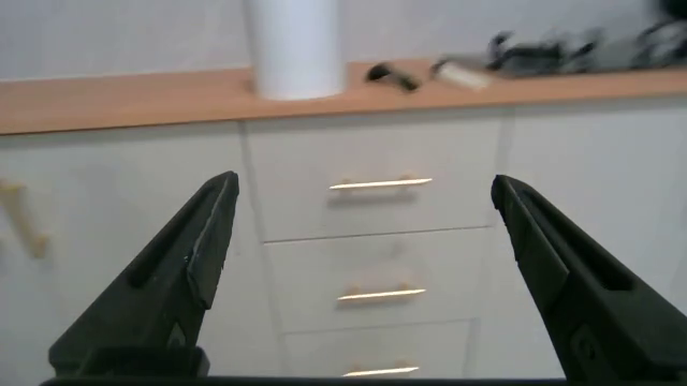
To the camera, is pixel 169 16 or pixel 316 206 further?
pixel 169 16

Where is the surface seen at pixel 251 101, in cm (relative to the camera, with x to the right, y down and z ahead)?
(-13.1, -13.2, 50.9)

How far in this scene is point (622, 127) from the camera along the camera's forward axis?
0.590 metres

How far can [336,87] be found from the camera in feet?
1.727

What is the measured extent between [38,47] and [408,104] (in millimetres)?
1053

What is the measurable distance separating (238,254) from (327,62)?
0.365 m

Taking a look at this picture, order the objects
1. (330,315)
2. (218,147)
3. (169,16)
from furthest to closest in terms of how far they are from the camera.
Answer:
1. (169,16)
2. (330,315)
3. (218,147)

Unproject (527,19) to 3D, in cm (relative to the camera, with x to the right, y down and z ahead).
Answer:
(55.0, -51.0, 102.9)

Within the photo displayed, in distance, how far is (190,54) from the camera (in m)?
0.993

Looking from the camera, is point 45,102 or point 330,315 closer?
point 45,102

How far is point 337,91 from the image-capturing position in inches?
20.85

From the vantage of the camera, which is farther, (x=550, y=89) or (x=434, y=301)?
(x=434, y=301)

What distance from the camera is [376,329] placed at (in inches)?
29.77

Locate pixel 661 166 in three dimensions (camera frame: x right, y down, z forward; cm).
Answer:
(58.8, -4.7, 63.8)

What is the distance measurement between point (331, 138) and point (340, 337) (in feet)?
1.473

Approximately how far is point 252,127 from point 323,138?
0.355ft

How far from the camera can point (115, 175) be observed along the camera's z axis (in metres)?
0.545

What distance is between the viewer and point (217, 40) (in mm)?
984

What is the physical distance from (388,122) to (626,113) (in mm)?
406

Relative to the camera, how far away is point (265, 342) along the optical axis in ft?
2.451

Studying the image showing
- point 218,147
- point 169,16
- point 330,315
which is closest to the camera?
point 218,147

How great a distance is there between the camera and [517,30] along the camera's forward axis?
104.0cm

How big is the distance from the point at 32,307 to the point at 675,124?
120.1 cm
